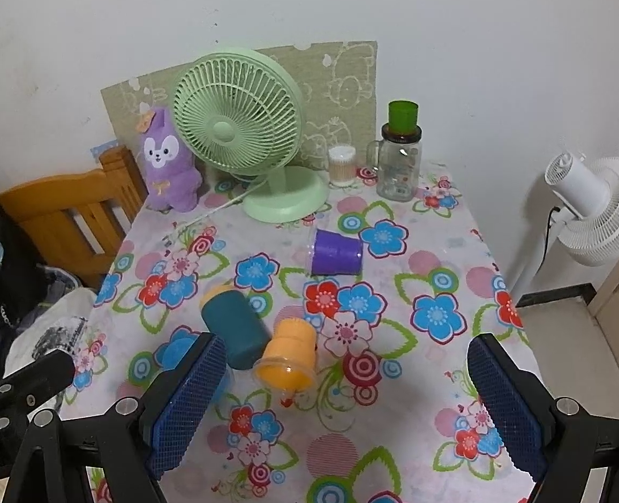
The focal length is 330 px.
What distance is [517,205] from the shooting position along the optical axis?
79.3 cm

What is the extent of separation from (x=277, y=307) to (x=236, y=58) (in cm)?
35.5

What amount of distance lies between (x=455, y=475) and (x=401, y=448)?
73mm

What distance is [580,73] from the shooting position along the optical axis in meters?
0.494

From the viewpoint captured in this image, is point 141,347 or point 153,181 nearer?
point 141,347

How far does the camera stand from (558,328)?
1108 mm

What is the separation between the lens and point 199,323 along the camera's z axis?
476 millimetres

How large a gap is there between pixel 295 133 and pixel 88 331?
0.489 m

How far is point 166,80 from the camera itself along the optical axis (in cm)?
57.3

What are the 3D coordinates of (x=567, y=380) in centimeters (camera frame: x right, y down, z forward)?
(101.5, 53.2, 94.2)

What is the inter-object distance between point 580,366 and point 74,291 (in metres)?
1.819

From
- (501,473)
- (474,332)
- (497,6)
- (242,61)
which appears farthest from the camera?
(497,6)

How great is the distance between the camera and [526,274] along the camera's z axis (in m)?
0.801

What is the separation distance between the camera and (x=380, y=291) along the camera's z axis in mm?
479

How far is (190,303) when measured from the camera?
0.504m

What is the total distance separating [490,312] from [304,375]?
0.282m

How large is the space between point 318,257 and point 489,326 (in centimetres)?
26.6

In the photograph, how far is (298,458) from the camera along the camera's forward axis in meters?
0.325

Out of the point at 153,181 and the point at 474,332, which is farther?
the point at 153,181

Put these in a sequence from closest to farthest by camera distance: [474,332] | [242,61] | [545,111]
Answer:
[242,61] < [474,332] < [545,111]

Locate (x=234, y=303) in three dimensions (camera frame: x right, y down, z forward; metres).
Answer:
(-0.101, 0.069, 0.429)

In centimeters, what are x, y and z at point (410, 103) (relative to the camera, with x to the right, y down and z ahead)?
(17.1, -26.0, 51.4)

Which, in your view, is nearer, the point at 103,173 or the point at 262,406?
the point at 262,406
